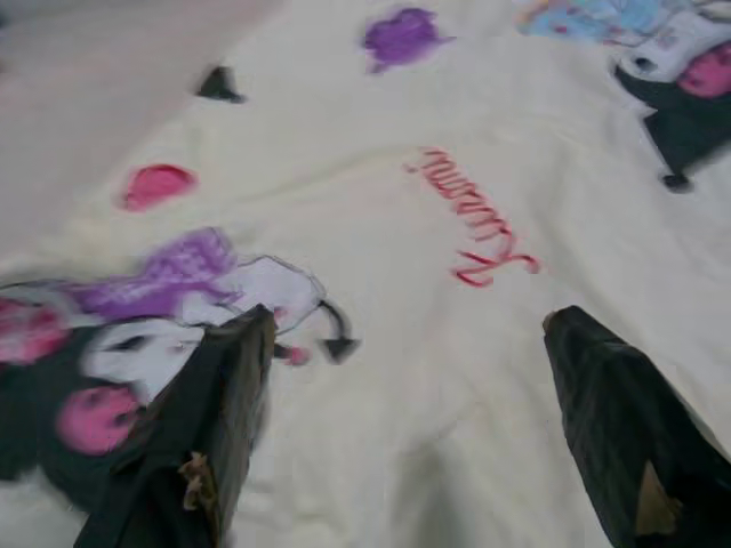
(1) Would you say the surface at (690, 112) or the surface at (481, 486) is farther from the camera?
Solution: The surface at (690, 112).
(2) Could you check if the surface at (402, 129) is closer to the camera than 20 centimetres? True or false?
Solution: False.
(3) How far would I have to move to get from the surface at (690, 112) to the surface at (481, 486) in a straight line? A rough figure will do. Write numbers in words.
Solution: Twenty-nine centimetres.
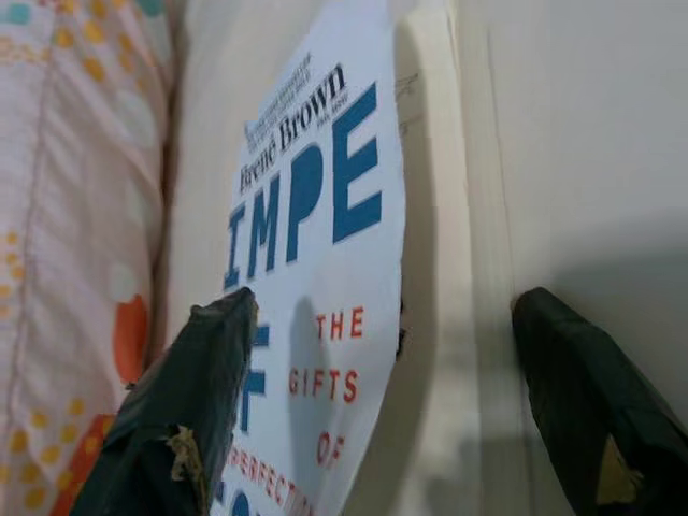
(4) Would you say the surface at (259, 274) or the surface at (511, 345) is farther from the camera?
Solution: The surface at (259, 274).
(5) Could you check if the surface at (206, 328) is closer to the camera than 6 centimetres? True or false?
Solution: False.
(6) How far would I have to move to get from the surface at (341, 156) to the surface at (206, 328) in a straight line? A rough figure will do. Write numbers in words.
Solution: Seven centimetres.
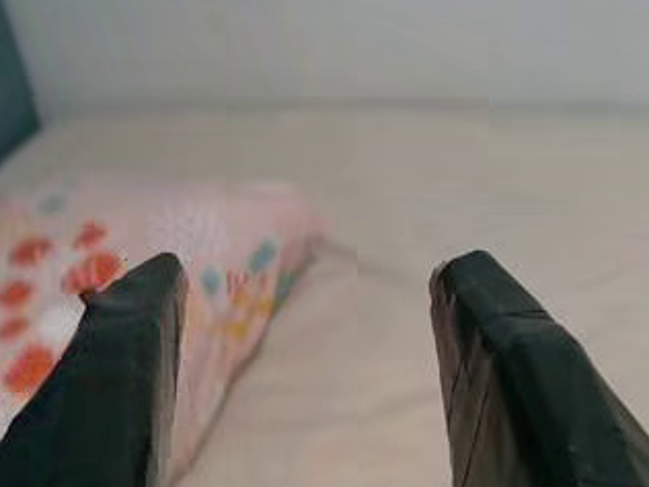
(7) Would you say the surface at (35, 274) or the surface at (352, 222) is farther from the camera?
Solution: The surface at (352, 222).
(8) Could you check if the surface at (602, 136) is closer to the camera than 140 centimetres? True or false?
Solution: True.
(9) How far would I have to move to get from the surface at (602, 136) to the surface at (352, 222) in a straight line? A rough figure will do. Write numbers in words.
Solution: Thirty-one centimetres.
